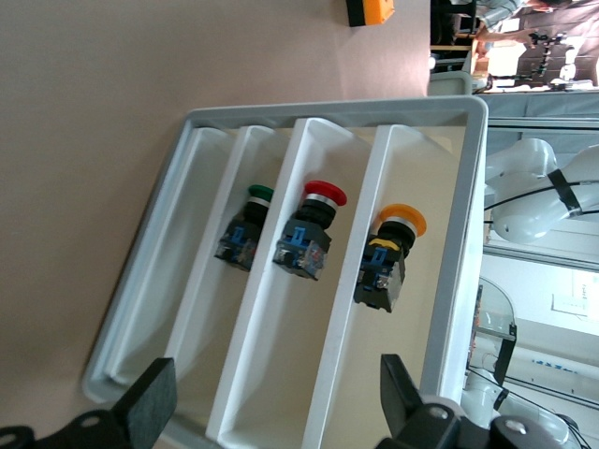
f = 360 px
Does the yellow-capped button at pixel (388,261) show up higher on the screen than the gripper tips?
yes
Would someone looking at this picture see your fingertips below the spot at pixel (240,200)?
yes
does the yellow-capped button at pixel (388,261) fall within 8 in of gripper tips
yes
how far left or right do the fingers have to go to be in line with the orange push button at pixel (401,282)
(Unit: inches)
right by 3.3 in
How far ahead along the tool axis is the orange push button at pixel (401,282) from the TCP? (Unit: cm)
~10.7 cm
